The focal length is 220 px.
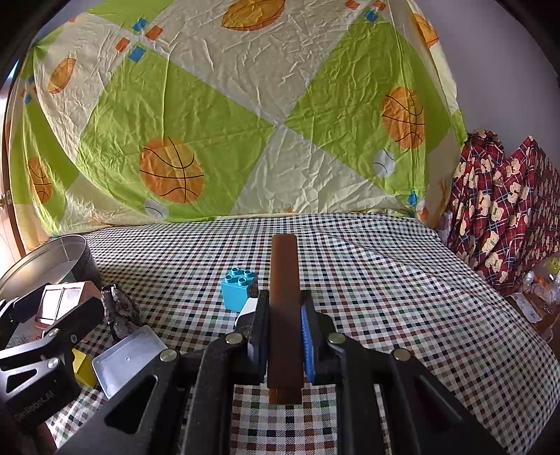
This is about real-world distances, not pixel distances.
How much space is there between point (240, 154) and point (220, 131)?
0.218 ft

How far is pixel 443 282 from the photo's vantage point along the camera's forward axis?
256mm

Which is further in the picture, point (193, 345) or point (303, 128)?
point (303, 128)

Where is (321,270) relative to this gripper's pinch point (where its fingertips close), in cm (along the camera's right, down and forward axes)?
(5.6, 0.6, 18.1)

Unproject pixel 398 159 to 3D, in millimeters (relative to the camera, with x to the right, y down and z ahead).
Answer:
(281, -198, 439)

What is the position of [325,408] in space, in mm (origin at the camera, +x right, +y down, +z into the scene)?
(33, 131, 128)

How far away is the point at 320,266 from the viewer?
1.054 feet

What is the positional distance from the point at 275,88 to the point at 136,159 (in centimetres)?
34.1

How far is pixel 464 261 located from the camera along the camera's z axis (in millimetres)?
433

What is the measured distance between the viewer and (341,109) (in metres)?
0.391

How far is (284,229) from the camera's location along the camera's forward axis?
1.457 feet

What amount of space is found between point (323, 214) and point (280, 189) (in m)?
0.112

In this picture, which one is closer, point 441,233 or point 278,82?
point 278,82

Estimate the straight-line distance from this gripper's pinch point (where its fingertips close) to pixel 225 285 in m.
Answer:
0.109

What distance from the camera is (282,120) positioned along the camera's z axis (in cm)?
39.4

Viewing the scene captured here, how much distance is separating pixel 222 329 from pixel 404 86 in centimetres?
61.3

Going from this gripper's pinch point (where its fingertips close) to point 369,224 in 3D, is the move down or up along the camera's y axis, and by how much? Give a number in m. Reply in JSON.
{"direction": "up", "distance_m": 0.073}

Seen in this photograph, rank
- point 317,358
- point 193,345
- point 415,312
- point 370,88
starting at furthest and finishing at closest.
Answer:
point 370,88, point 415,312, point 193,345, point 317,358

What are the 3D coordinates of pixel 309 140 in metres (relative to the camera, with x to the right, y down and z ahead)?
(0.057, -0.213, 0.420)

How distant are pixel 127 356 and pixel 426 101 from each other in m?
0.740

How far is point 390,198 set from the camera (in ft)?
1.564

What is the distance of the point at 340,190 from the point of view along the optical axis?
47.4 cm

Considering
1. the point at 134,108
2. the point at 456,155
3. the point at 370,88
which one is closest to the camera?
the point at 134,108

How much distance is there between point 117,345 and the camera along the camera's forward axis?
0.457 feet

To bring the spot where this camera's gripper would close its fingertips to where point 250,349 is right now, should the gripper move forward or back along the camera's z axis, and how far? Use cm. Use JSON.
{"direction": "back", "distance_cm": 5.7}

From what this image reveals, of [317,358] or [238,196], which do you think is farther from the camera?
[238,196]

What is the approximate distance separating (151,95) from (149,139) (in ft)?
0.340
